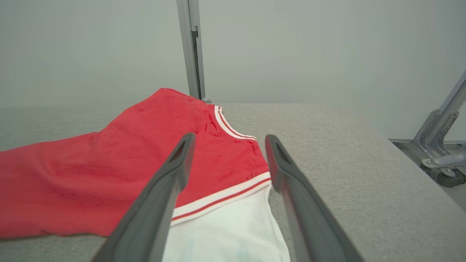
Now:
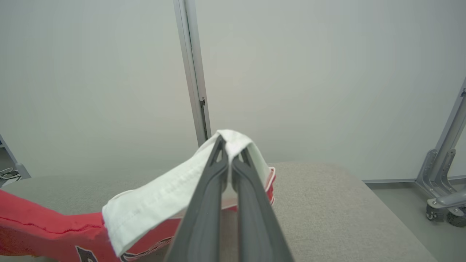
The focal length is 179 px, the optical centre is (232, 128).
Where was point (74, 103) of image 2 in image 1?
[41, 27]
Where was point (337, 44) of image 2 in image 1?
out of view
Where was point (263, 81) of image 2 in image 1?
[269, 9]
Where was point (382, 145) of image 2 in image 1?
[386, 101]
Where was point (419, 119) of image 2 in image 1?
[430, 75]
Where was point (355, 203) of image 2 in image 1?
[367, 140]
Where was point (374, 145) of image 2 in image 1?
[378, 100]
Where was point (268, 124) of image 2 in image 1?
[269, 67]
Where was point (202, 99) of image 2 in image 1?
[195, 29]
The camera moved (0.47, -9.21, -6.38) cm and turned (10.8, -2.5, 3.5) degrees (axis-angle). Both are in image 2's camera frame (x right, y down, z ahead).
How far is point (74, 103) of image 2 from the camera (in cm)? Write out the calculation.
Same point in image 1: (41, 27)
Lens distortion: too large to triangulate
Depth by eye: about 71.4 cm
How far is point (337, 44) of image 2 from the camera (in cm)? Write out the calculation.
Same point in image 1: out of view, so can't triangulate
Depth by eye: about 60.7 cm
